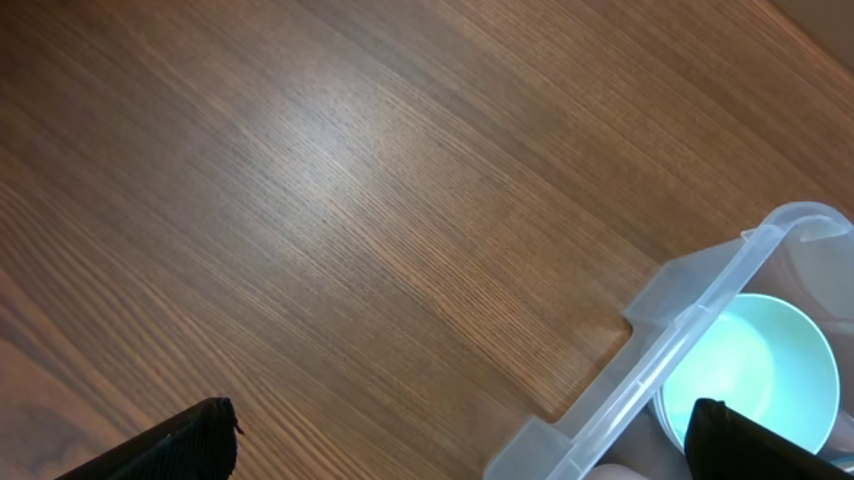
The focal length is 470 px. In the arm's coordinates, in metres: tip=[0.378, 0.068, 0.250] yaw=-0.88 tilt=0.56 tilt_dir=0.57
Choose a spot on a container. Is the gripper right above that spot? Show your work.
Container: pixel (803, 260)
Where the gripper would land: (436, 331)
Offset right in the picture ≈ 0.214 m
Offset up in the picture ≈ 0.048 m
Picture right, in the arm's axes = (cos(yaw), sin(yaw)) = (cos(-0.88), sin(-0.88)) = (0.637, -0.771)
Picture up, in the arm's axes = (-sin(yaw), cos(yaw)) = (0.771, 0.637)
Move = offset right * picture right + offset up * picture up = 0.214 * (0.637, -0.771) + 0.048 * (0.771, 0.637) = (0.173, -0.134) m
New position = tip + move = (0.378, 0.068) + (0.173, -0.134) = (0.551, -0.066) m
Distance to move = sqrt(0.173^2 + (-0.134)^2) = 0.219 m
Lined up (within 0.02 m)? 0.219 >= 0.02, so no
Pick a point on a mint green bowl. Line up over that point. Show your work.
Mint green bowl: pixel (759, 364)
Where the gripper would land: (436, 331)
Offset right in the picture ≈ 0.236 m
Offset up in the picture ≈ -0.022 m
Picture right, in the arm's axes = (cos(yaw), sin(yaw)) = (cos(-0.88), sin(-0.88)) = (0.637, -0.771)
Picture up, in the arm's axes = (-sin(yaw), cos(yaw)) = (0.771, 0.637)
Move = offset right * picture right + offset up * picture up = 0.236 * (0.637, -0.771) + (-0.022) * (0.771, 0.637) = (0.133, -0.196) m
New position = tip + move = (0.378, 0.068) + (0.133, -0.196) = (0.511, -0.128) m
Distance to move = sqrt(0.133^2 + (-0.196)^2) = 0.237 m
Lined up to begin with (within 0.02 m)? 0.237 >= 0.02, so no
